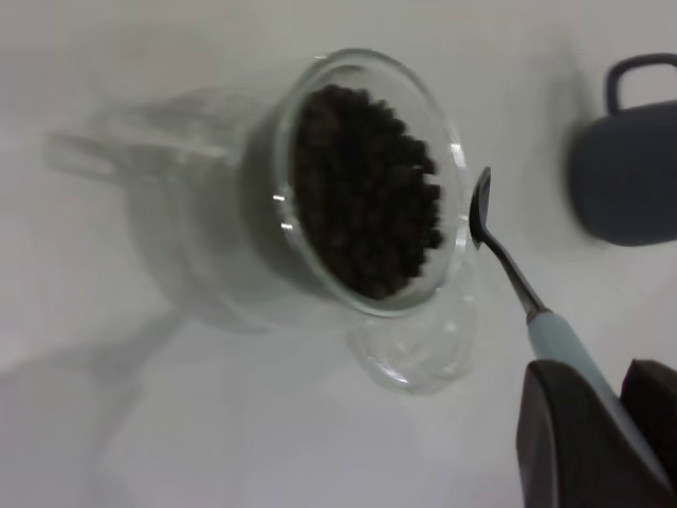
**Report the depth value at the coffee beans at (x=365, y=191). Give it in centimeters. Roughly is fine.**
23

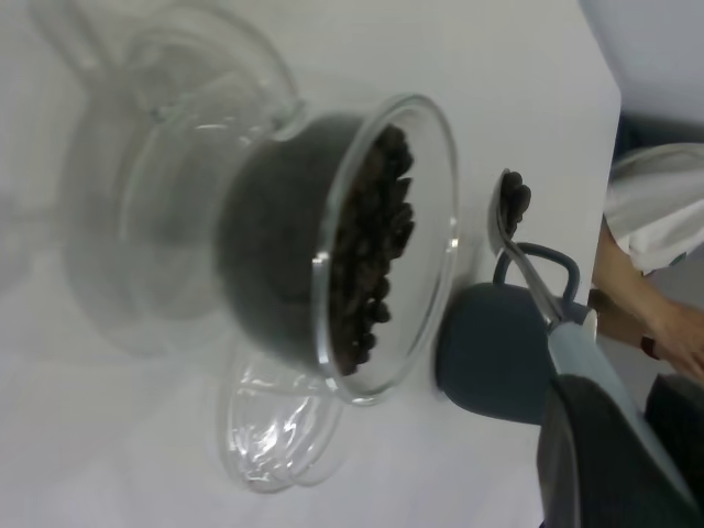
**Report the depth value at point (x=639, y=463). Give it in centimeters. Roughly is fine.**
10

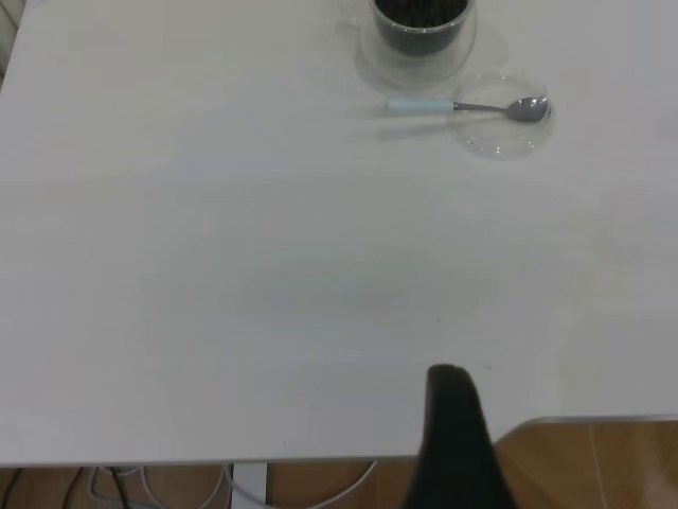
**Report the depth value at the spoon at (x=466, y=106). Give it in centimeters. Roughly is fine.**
57

